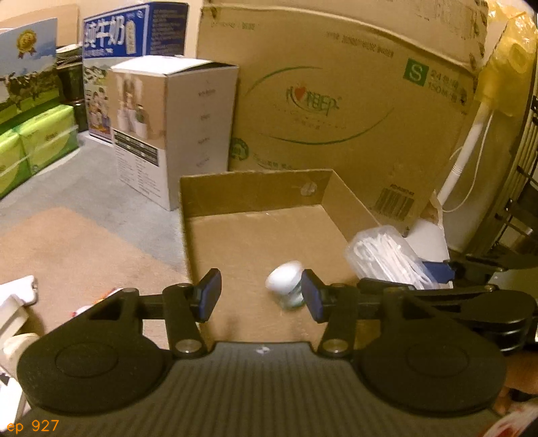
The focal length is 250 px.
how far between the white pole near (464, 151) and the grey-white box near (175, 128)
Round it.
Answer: 32 in
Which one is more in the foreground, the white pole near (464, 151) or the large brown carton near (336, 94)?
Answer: the large brown carton
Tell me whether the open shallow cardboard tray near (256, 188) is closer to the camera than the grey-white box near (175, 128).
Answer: no
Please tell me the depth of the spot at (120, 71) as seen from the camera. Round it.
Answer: 9 in
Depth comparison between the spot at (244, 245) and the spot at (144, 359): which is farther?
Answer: the spot at (244, 245)
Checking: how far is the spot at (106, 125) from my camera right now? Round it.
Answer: 16 in
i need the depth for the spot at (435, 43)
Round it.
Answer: 8 in
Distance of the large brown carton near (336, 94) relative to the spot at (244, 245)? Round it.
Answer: 9 in
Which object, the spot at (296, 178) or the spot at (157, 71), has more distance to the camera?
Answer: the spot at (296, 178)
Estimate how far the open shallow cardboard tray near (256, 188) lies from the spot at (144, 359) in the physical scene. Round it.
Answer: 11 in
